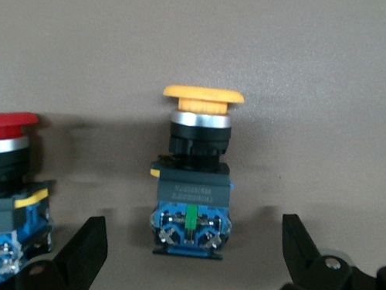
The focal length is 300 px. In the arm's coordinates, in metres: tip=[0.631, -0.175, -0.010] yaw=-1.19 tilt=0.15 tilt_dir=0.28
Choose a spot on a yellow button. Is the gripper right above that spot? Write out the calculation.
Yellow button: pixel (194, 171)
Where the gripper would land: (194, 220)
Gap right in the picture ≈ 0.001 m
Gap up in the picture ≈ 0.031 m
Picture right, in the arm's axes = (cos(yaw), sin(yaw)) = (cos(-1.19), sin(-1.19)) = (0.372, -0.928)
Picture up, in the arm's axes = (-sin(yaw), cos(yaw)) = (0.928, 0.372)
Move = gap right × picture right + gap up × picture up = 0.001 × (0.372, -0.928) + 0.031 × (0.928, 0.372) = (0.029, 0.011) m
Target = tip + move = (0.631, -0.175) + (0.029, 0.011) = (0.660, -0.164) m
Distance to move = √(0.029² + 0.011²) = 0.031 m
Lined up (within 0.02 m)? 0.031 ≥ 0.02, so no
